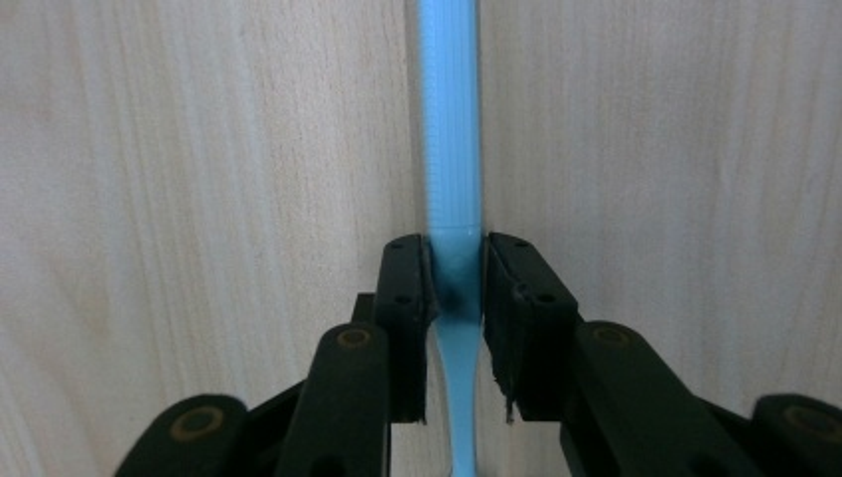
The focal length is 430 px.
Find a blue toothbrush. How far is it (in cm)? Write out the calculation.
Pixel: (449, 150)
Endpoints: (429, 238), (481, 237)
Size in the image = sqrt((481 - 429)^2 + (238 - 237)^2) = 52 px
True size: about 1.1 cm
Depth = focal length * true size / size in the image = 430 * 1.1 / 52 = 9.1 cm
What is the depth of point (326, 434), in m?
0.051
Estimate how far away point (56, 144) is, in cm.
10.7
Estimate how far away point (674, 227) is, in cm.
10.9
